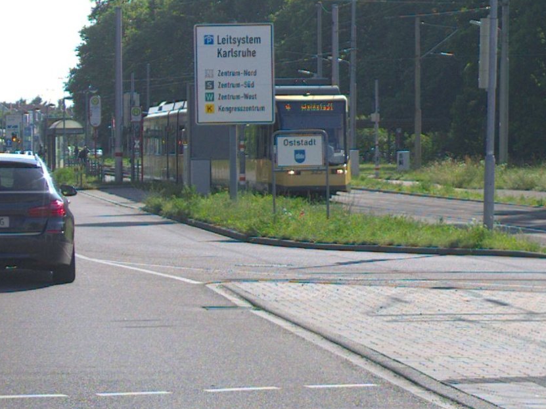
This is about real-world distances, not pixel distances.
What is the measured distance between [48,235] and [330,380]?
9568 mm

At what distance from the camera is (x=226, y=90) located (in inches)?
2120

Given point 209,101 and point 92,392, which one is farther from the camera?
point 209,101

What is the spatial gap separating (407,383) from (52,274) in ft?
40.1

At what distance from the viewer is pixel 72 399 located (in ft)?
43.6

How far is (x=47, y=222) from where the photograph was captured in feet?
78.0

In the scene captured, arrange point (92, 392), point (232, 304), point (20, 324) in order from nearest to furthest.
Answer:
point (92, 392), point (20, 324), point (232, 304)

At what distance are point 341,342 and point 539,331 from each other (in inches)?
79.7

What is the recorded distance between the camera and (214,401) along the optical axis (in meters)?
13.3

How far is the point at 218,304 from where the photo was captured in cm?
2189

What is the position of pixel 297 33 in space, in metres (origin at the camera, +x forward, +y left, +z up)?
(53.51, -0.59, 4.05)

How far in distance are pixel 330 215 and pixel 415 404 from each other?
30.0 meters

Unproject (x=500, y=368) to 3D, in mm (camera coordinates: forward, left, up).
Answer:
(15589, -1574, -1124)

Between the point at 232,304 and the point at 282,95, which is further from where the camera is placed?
the point at 282,95

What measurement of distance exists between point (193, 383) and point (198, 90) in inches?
1566

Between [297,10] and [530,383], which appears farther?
[297,10]

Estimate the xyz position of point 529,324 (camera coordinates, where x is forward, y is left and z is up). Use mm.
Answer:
(19361, -2196, -1022)

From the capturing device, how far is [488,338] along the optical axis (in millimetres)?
17853

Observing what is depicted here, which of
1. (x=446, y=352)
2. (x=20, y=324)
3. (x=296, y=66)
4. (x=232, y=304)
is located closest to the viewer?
(x=446, y=352)

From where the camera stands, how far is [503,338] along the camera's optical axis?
17.9 m

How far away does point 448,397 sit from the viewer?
13870 millimetres

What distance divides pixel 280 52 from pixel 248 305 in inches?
1269

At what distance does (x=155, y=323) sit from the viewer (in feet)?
63.4
